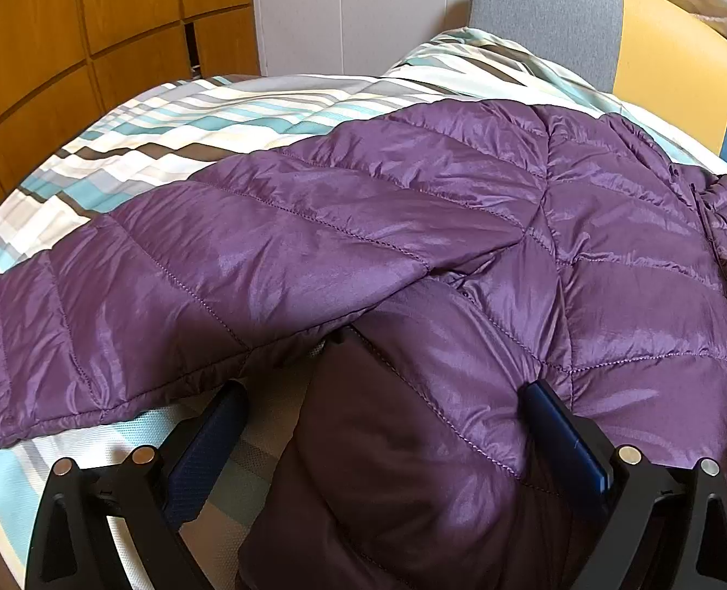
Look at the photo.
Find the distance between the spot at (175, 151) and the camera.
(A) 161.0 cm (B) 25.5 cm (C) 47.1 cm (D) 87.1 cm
B
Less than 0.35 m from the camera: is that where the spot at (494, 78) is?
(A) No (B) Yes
A
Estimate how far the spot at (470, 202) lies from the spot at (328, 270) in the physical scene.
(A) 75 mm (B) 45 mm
A
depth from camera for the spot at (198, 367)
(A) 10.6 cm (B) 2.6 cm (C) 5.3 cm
A
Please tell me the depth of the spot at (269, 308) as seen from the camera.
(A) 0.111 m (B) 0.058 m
A
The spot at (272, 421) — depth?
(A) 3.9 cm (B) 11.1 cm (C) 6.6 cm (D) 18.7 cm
B
